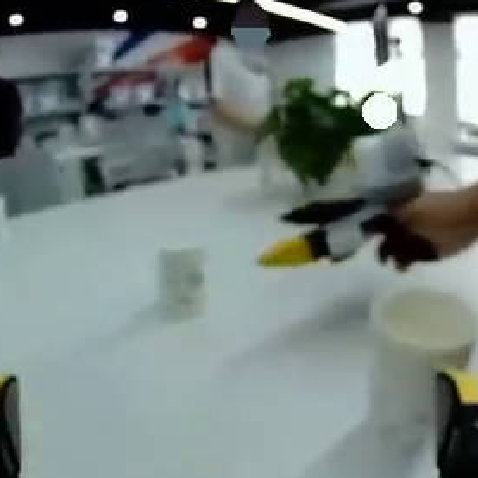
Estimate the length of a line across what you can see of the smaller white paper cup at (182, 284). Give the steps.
True size: about 5.0 cm
Endpoints: (159, 284), (202, 284)
Size in pixels = 202 - 159 = 43 px
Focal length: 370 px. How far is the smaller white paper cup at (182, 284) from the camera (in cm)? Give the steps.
Distance = focal length * true size / size in pixels = 370 * 5.0 / 43 = 43.0 cm
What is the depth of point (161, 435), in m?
0.253
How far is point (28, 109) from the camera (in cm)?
433.9
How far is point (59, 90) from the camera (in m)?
4.617
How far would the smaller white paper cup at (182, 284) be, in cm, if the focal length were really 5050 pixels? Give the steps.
Distance = focal length * true size / size in pixels = 5050 * 5.0 / 43 = 587.2 cm
